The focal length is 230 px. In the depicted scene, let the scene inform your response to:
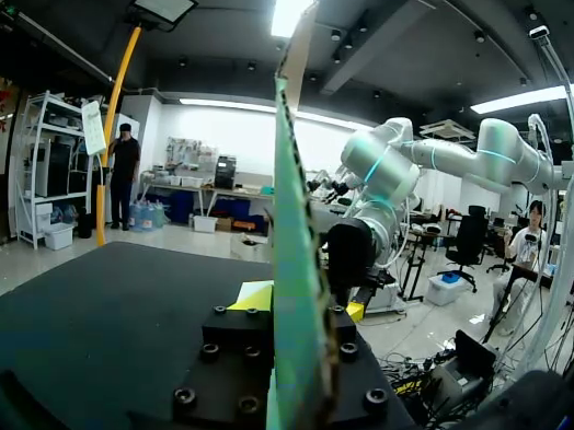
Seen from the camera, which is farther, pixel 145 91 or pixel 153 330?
pixel 145 91

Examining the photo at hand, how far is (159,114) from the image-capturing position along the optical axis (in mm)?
4247

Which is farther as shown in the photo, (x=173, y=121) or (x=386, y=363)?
(x=173, y=121)

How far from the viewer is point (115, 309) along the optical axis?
0.30 m

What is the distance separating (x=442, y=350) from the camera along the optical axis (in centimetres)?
120.3

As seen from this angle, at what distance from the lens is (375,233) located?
0.40 m

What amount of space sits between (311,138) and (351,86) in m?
1.47

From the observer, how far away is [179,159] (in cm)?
439.9

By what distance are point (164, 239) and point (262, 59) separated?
11.839 ft

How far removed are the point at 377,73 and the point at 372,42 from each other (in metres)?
1.52

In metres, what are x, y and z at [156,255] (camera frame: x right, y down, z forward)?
(-0.382, 0.124, 0.596)

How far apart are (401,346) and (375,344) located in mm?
208

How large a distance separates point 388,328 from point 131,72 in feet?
17.89

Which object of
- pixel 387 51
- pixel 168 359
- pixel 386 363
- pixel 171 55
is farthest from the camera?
pixel 171 55

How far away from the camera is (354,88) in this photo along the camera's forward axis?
170.51 inches

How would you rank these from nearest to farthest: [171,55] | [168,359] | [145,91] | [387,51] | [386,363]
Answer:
[168,359], [386,363], [387,51], [171,55], [145,91]

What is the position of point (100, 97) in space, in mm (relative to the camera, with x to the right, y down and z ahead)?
(-2893, -1779, 2355)

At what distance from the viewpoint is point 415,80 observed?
3300 millimetres

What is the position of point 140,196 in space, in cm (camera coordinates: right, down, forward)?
(-293.9, -34.3, 398.6)

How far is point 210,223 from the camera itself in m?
3.85

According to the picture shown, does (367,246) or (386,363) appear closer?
(367,246)

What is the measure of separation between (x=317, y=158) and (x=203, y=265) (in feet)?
14.65

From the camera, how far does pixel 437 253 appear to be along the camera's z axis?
428.2 centimetres
